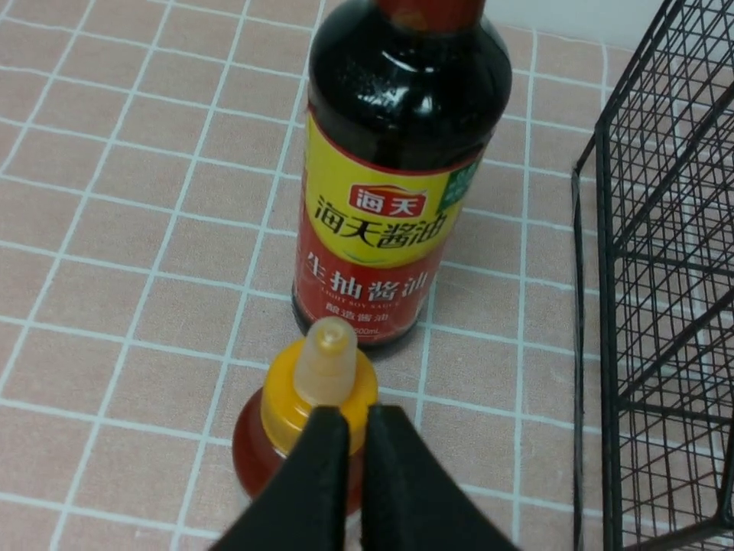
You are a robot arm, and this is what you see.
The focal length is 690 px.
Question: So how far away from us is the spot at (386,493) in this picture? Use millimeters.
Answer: 89 mm

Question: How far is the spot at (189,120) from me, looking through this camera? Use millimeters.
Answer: 399 mm

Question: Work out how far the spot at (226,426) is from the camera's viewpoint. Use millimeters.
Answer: 310 mm

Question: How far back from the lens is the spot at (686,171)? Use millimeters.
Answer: 431 mm

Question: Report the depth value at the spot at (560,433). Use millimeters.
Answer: 331 mm

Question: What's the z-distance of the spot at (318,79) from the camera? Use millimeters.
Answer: 204 mm

